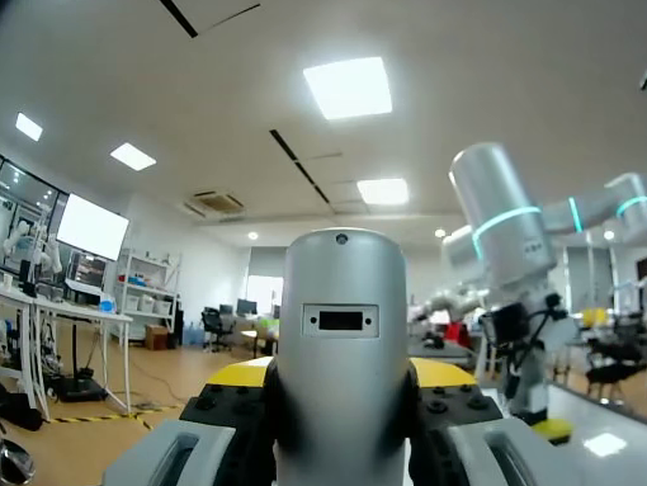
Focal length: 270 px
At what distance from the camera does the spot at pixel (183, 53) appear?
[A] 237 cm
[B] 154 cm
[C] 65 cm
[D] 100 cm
[B] 154 cm

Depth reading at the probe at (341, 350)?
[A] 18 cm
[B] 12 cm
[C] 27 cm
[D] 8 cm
[D] 8 cm

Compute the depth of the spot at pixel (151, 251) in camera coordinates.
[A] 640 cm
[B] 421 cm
[B] 421 cm

